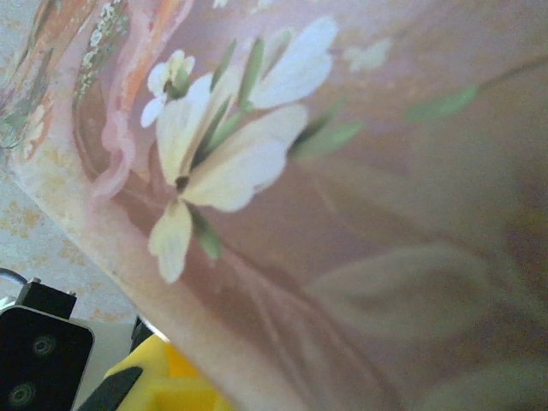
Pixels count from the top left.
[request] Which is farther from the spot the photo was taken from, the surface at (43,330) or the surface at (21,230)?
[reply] the surface at (21,230)
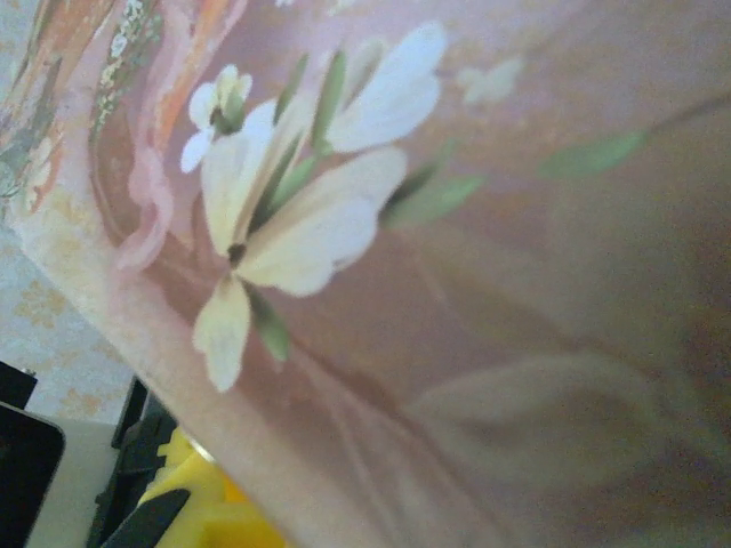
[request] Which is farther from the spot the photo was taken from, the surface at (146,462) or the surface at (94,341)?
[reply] the surface at (94,341)
